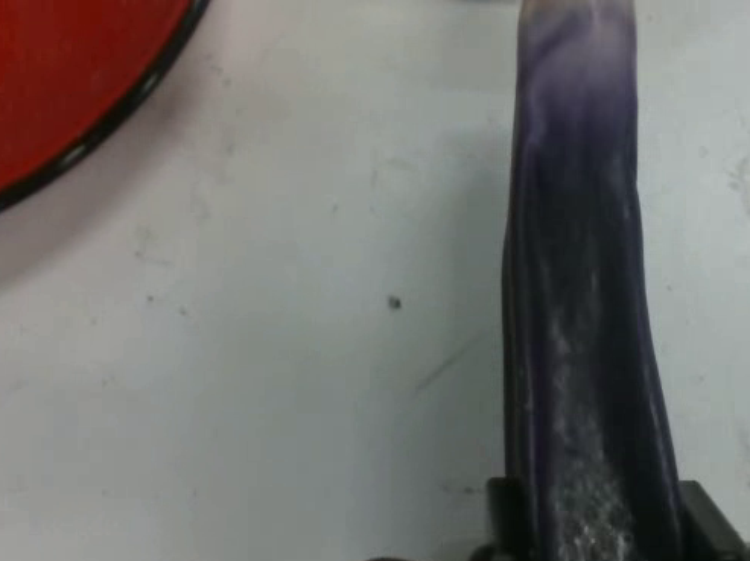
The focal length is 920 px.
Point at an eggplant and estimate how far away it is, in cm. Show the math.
Pixel: (580, 333)
Edge pixels: (504, 341), (648, 328)
Size in the image = sqrt((648 - 504)^2 + (341 - 328)^2) = 145 px
True size ≈ 2.9 cm
Distance from the camera = focal length * true size / size in the image = 920 * 2.9 / 145 = 18.4 cm
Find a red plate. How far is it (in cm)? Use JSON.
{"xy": [47, 107], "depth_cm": 28.9}
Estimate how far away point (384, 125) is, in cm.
29.2
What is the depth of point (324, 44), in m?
0.298
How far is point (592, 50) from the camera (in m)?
0.203
